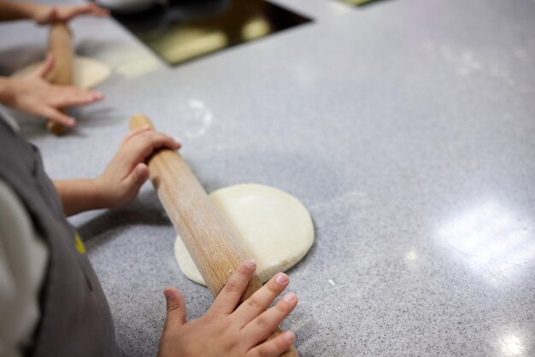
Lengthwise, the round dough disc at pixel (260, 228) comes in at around 17 cm.
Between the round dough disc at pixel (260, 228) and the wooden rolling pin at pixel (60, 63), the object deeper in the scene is the wooden rolling pin.
